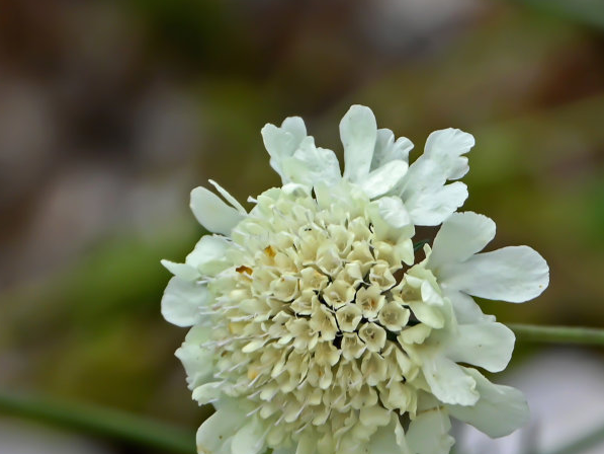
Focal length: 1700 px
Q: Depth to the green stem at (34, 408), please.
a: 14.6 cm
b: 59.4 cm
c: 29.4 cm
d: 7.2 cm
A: a
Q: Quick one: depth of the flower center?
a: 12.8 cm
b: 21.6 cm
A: a
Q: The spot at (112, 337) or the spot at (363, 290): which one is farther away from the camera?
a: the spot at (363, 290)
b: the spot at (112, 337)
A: b
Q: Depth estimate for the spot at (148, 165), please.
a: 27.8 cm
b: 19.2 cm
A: a
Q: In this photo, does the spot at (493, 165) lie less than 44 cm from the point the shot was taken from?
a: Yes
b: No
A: a
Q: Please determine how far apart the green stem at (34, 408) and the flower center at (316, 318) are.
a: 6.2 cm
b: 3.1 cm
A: b
